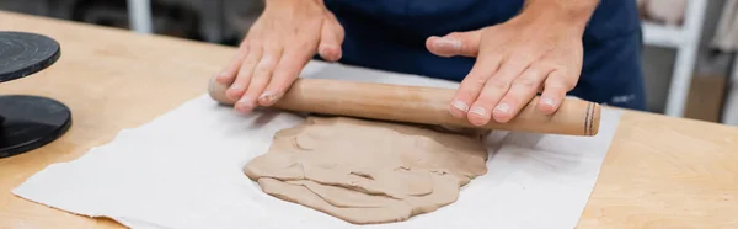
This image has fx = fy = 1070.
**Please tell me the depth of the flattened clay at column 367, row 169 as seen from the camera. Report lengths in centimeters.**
109.2 centimetres

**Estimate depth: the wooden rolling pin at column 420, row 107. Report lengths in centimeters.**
115.5 centimetres

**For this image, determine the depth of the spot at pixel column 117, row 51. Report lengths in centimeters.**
146.8 centimetres

